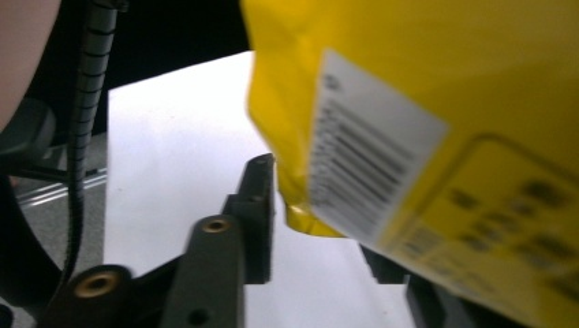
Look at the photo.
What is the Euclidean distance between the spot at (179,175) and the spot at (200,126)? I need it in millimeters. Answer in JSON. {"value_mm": 64}
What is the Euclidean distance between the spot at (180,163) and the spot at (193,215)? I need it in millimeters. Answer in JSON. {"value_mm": 62}
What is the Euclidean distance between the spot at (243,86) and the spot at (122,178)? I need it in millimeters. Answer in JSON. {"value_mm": 162}
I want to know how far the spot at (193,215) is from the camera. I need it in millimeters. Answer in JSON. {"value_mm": 238}
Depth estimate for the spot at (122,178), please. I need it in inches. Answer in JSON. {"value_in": 10.7}
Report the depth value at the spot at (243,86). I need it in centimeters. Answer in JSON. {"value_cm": 34.6}
